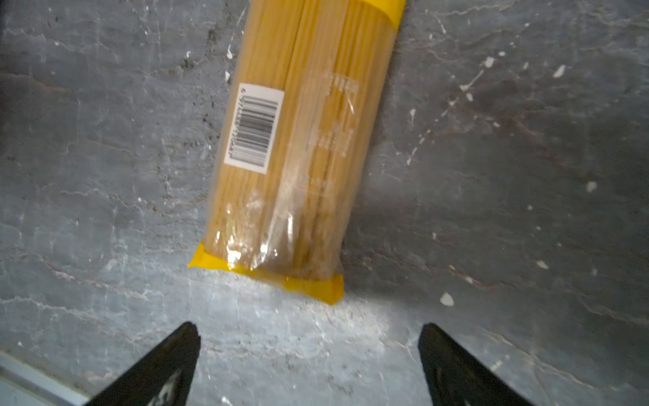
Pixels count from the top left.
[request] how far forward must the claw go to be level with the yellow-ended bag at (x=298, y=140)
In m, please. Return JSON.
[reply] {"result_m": 0.05}
